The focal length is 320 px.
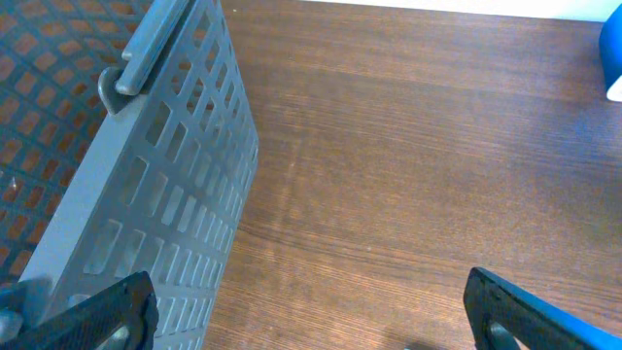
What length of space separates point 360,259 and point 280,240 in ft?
0.33

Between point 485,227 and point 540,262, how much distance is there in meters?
0.07

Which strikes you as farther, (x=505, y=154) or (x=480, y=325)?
(x=505, y=154)

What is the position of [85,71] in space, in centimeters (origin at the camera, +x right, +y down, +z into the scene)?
(-28.3, -13.0, 38.7)

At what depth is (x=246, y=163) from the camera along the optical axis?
38.7 cm

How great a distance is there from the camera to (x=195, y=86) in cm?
22.7

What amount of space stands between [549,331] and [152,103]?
0.565 feet

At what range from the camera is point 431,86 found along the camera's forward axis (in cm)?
45.4

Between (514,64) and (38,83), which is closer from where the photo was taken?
(38,83)

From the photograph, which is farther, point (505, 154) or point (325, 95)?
point (325, 95)

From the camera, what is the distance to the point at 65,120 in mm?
381

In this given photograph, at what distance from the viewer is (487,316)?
0.08 metres

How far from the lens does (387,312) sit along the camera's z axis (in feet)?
1.13

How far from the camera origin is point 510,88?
43.5cm

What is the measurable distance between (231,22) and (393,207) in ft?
1.42

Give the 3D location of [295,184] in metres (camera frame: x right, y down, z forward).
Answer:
(-0.022, 0.011, 0.419)

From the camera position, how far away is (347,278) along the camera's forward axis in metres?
0.36

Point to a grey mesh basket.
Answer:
(147, 195)
